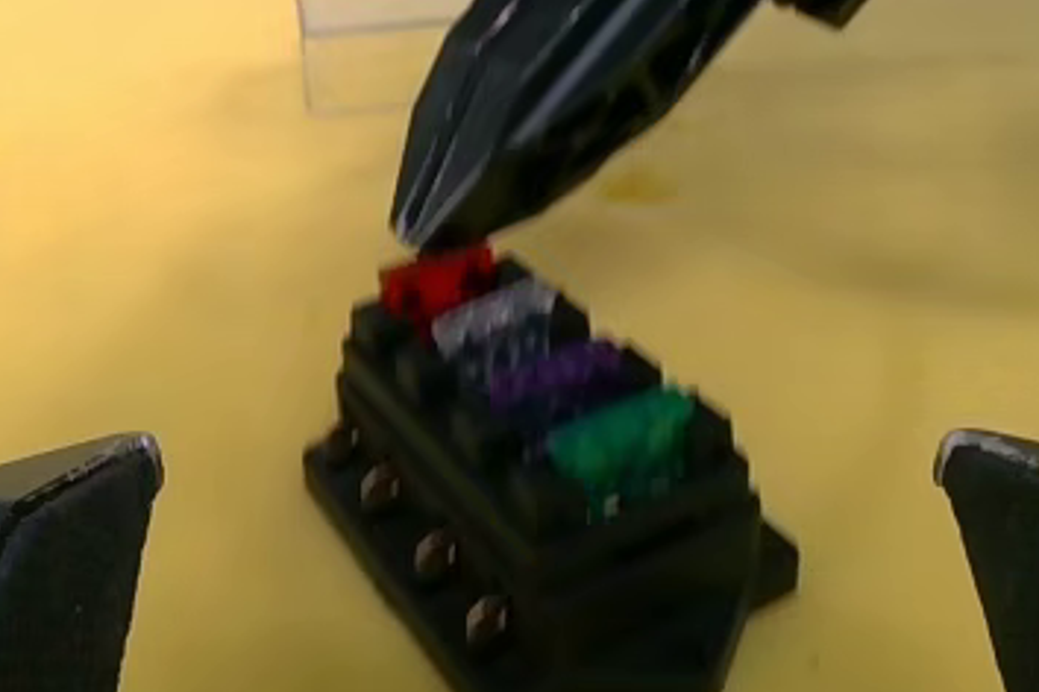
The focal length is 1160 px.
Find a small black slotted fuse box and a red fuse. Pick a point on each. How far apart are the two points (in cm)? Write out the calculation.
Small black slotted fuse box: at (550, 508), depth ≈ 14.4 cm
Red fuse: at (421, 288), depth ≈ 17.7 cm
Offset across the image ≈ 3.4 cm
Depth offset = 17.7 − 14.4 = 3.3 cm
Distance = √(offset across the image² + depth offset²) = √(3.4² + 3.3²) = 4.7 cm
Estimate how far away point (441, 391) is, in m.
0.165
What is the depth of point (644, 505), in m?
0.146
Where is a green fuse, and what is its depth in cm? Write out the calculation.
Position in the image: (623, 450)
Edge pixels: (566, 477), (689, 427)
Apparent size = √((689 − 566)² + (477 − 427)²) = 133 px
Real size ≈ 1.8 cm
Depth = focal length × real size / apparent size = 1160 × 1.8 / 133 = 15.7 cm
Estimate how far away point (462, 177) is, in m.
0.170
